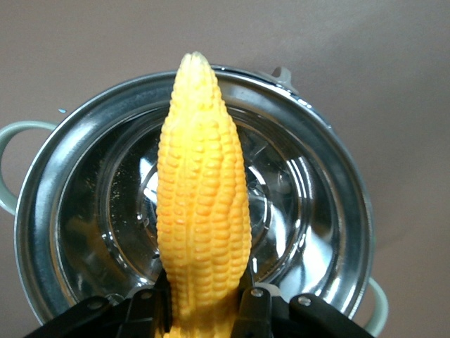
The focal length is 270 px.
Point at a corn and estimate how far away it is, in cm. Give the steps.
Location: (202, 210)
Opposite edges: (157, 195), (246, 195)
Size in the image = 246 - 157 = 89 px
Real size ≈ 4.2 cm
Distance = focal length × real size / size in the image = 270 × 4.2 / 89 = 12.7 cm
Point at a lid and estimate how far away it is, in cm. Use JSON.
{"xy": [86, 218], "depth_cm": 18.6}
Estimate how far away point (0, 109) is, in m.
0.289
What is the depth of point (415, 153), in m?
0.301
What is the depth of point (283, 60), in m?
0.281
